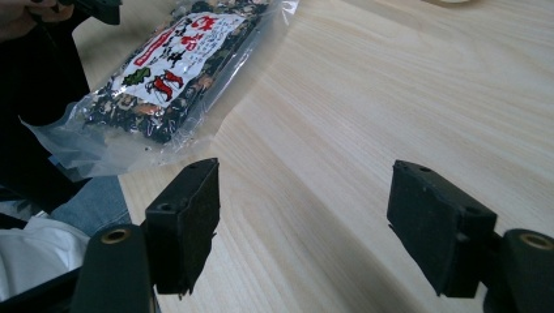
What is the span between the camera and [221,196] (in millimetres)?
183

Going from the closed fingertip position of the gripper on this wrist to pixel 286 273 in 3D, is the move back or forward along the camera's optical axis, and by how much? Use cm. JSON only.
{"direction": "forward", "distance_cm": 3.1}

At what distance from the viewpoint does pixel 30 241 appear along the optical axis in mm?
279

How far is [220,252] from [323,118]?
4.20 inches

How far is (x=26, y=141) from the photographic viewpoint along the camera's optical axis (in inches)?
16.61

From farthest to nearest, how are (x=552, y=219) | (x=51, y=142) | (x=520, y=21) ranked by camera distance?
(x=51, y=142)
(x=520, y=21)
(x=552, y=219)

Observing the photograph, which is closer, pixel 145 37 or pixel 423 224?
pixel 423 224

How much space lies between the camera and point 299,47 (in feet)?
0.79

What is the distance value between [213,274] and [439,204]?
4.91 inches

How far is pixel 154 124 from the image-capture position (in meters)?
0.23

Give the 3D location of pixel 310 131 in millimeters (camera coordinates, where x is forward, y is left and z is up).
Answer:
(189, -22, 17)

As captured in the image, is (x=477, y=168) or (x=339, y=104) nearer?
(x=477, y=168)

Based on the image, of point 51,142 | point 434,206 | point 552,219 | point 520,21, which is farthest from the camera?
point 51,142

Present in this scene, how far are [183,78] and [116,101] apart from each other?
0.07 m

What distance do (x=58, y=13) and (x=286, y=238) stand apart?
0.37 m

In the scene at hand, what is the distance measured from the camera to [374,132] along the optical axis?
0.17m

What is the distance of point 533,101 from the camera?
0.494ft

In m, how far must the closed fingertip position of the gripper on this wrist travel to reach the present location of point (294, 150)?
0.07

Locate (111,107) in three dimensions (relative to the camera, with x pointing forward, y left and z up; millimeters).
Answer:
(261, 152, 45)

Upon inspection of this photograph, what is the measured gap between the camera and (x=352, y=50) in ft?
0.71

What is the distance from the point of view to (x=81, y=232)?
0.31 meters

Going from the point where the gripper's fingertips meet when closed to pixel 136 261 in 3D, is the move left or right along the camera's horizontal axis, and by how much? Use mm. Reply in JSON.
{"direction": "left", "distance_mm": 38}

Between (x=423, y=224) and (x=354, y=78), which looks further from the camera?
(x=354, y=78)

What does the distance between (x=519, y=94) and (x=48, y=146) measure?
0.34 meters

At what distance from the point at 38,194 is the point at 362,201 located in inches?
21.31

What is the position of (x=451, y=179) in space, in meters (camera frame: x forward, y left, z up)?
(0.143, -0.088, -0.012)

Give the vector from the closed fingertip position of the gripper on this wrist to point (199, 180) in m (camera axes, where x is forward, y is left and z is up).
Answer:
(-0.028, 0.032, -0.001)
